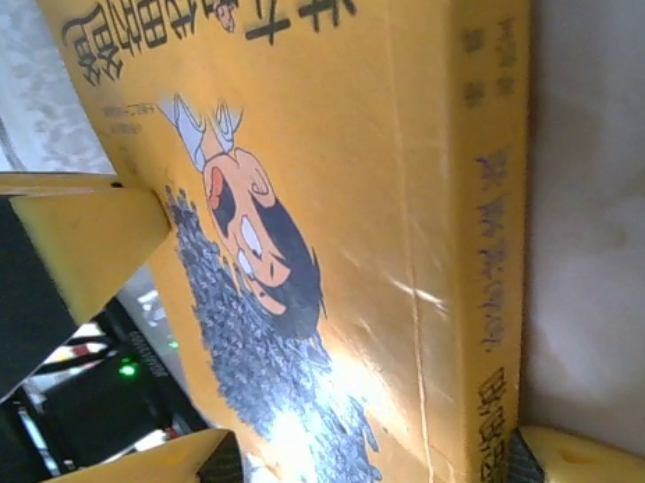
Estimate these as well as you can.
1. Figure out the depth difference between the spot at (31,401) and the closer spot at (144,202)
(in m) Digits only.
0.196
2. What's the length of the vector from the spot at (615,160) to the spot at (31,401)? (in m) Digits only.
0.372
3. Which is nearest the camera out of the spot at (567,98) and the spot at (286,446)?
spot at (567,98)
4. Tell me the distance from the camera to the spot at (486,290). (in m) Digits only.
0.070
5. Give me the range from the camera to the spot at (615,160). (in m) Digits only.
0.059
